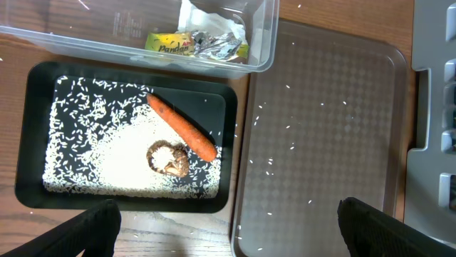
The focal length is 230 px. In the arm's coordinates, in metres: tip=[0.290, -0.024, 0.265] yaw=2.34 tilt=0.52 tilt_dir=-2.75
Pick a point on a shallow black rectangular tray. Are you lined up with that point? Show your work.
Shallow black rectangular tray: pixel (35, 197)
Where the gripper would land: (192, 155)
Error right in the picture ≈ -0.213 m
Error up in the picture ≈ -0.059 m
Picture right, in the arm's axes = (cos(yaw), sin(yaw)) = (cos(2.34), sin(2.34)) = (-0.696, 0.718)
Picture up, in the arm's axes = (-sin(yaw), cos(yaw)) = (-0.718, -0.696)
Move = error right * picture right + error up * picture up = -0.213 * (-0.696, 0.718) + (-0.059) * (-0.718, -0.696) = (0.191, -0.112) m
Goal = tip + move = (0.290, -0.024) + (0.191, -0.112) = (0.481, -0.136) m
Length of the move = sqrt(0.191^2 + (-0.112)^2) = 0.221 m
Lined up (within 0.02 m)? 0.221 >= 0.02, so no
